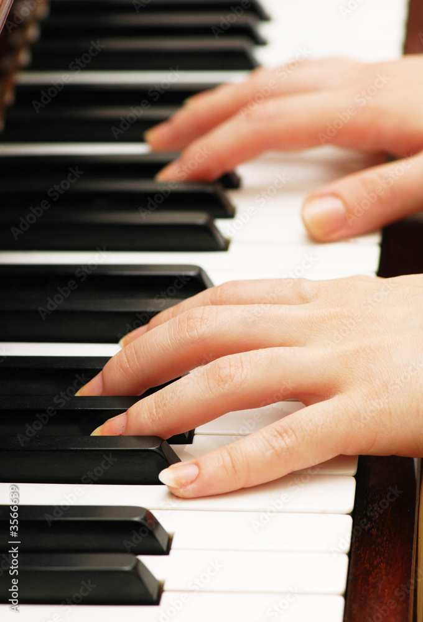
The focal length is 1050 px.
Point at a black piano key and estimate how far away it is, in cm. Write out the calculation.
Location: (144, 55)
Endpoints: (32, 55), (252, 53)
Apparent span = √((252 − 32)² + (55 − 53)²) = 220 px
Actual span ≈ 8.9 cm
Distance = focal length × actual span / apparent span = 1050 × 8.9 / 220 = 42.5 cm
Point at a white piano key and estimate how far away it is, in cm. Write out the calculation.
Location: (251, 571)
Endpoints: (148, 568), (346, 573)
Apparent span = √((346 − 148)² + (573 − 568)²) = 198 px
Actual span ≈ 4.8 cm
Distance = focal length × actual span / apparent span = 1050 × 4.8 / 198 = 25.5 cm
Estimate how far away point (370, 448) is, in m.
0.270
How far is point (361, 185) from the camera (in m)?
0.338
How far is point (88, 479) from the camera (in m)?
0.275
